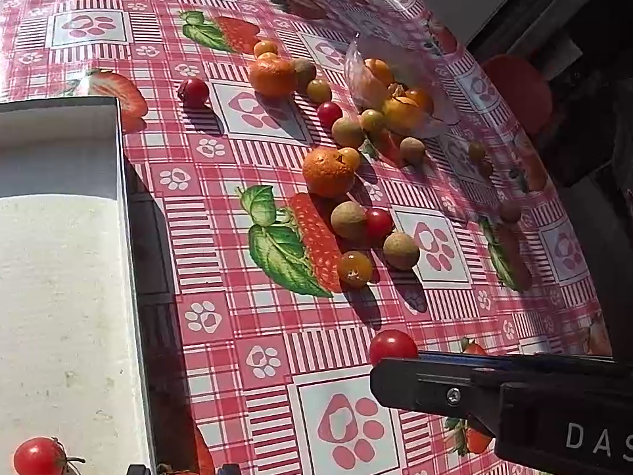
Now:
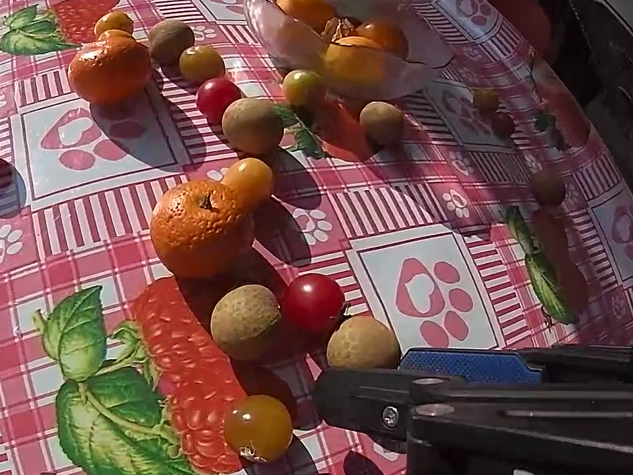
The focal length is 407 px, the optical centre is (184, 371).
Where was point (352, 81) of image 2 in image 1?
[400, 124]
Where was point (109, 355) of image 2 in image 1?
[277, 219]
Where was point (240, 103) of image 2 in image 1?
[344, 120]
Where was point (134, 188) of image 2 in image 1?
[286, 146]
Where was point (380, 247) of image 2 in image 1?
[407, 212]
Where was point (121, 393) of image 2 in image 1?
[284, 238]
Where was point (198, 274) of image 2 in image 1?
[325, 194]
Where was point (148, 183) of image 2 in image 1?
[293, 146]
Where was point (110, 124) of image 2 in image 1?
[268, 107]
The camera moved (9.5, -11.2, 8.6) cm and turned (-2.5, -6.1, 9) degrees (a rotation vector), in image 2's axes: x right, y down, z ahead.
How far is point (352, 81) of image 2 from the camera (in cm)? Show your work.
Same point in image 1: (400, 124)
Lens distortion: too large to triangulate
Estimated depth: about 15.6 cm
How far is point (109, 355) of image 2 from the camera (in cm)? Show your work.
Same point in image 1: (277, 219)
Lens distortion: too large to triangulate
Estimated depth: about 14.4 cm
